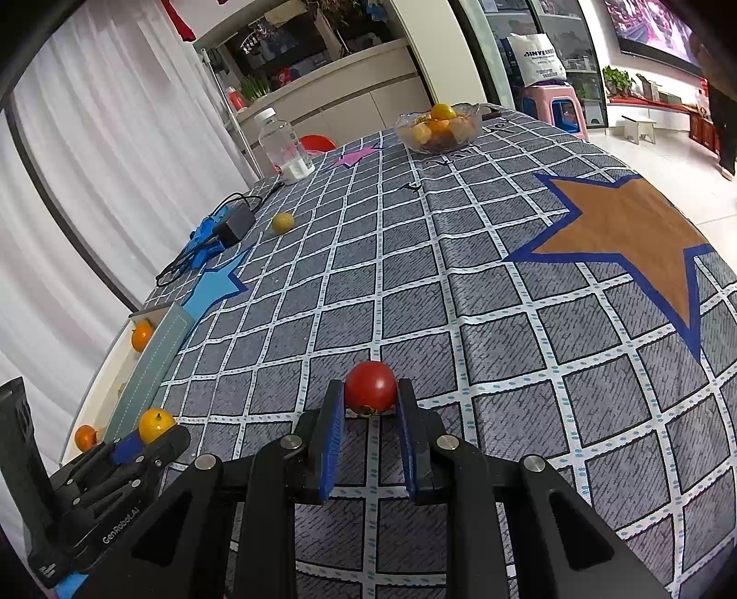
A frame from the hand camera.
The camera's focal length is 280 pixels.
1. teleop here, will the small red tomato at (369, 381) fit between the pads at 10mm open?
a. Yes
b. No
b
2. Tell which is farther away: the orange fruit at (157, 421) or the yellow fruit at (441, 111).
a. the yellow fruit
b. the orange fruit
a
3. Farther one, the small red tomato at (369, 381) or the plastic bottle at (277, 138)?
a. the plastic bottle
b. the small red tomato
a
